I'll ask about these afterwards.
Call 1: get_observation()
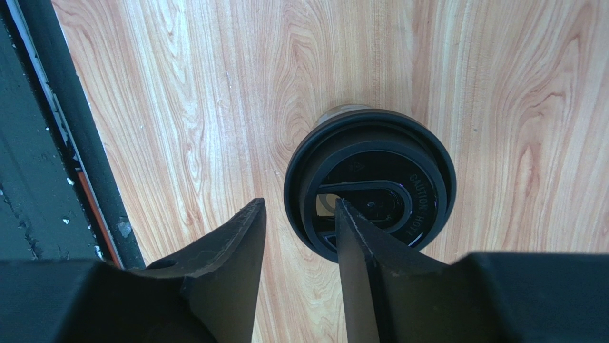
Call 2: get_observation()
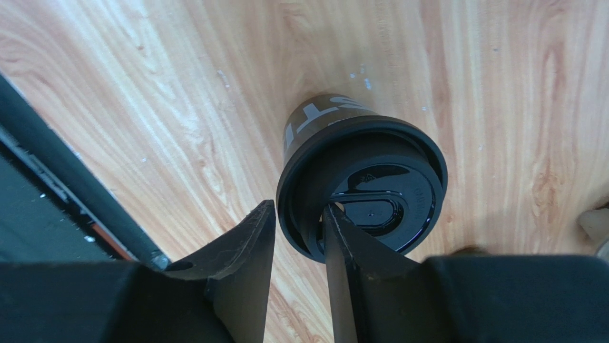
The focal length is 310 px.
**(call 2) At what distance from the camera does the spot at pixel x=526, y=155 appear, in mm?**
287 mm.

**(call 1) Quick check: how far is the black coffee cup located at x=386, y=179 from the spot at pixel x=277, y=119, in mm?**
It comes to 128 mm.

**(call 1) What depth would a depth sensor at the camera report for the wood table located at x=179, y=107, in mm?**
About 246 mm.

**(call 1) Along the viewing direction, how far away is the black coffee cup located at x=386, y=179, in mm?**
Depth: 145 mm.

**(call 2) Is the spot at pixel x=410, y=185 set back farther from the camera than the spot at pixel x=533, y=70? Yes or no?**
no

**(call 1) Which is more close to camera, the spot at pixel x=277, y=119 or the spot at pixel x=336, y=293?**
The spot at pixel x=277, y=119.

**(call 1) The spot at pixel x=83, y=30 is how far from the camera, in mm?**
About 225 mm.

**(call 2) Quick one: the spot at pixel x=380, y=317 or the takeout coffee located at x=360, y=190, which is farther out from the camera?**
The takeout coffee located at x=360, y=190, it's more distant.

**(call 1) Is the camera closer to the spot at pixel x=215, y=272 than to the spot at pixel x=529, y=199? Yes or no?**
yes

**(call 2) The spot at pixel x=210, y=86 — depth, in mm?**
207 mm.

